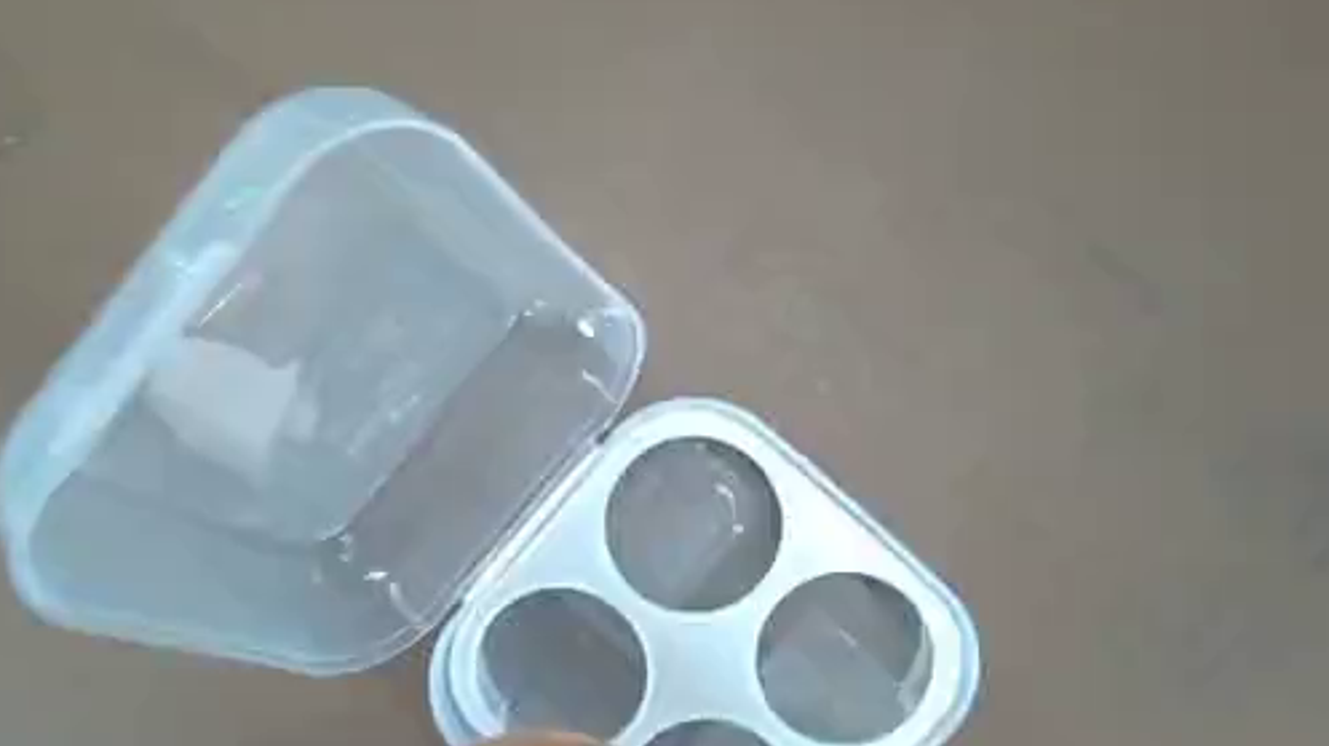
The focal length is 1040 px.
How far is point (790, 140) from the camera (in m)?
0.257
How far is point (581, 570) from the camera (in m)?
0.240
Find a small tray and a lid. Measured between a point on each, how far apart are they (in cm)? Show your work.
Small tray: pixel (322, 437), depth: about 21.7 cm
Lid: pixel (351, 362), depth: about 20.8 cm
Gap in the image plane: about 1.7 cm
Depth gap = 21.7 - 20.8 = 0.9 cm
Total distance = sqrt(gap in the image plane^2 + depth gap^2) = sqrt(1.7^2 + 0.9^2) = 1.9 cm
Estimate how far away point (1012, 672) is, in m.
0.266
